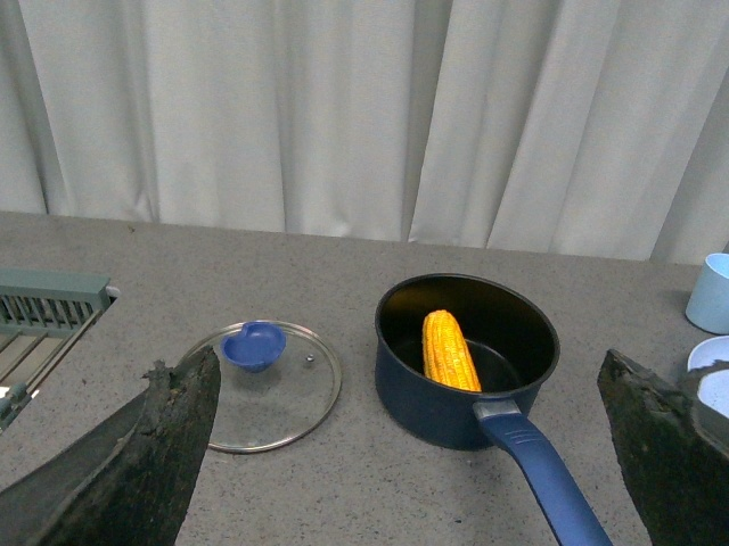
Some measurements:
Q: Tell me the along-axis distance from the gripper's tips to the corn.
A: approx. 0.235 meters
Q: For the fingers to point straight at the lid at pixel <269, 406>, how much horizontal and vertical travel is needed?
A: left by 0.099 meters; down by 0.255 meters
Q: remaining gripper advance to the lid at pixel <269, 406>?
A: approx. 0.240 meters
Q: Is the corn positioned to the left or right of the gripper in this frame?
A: right
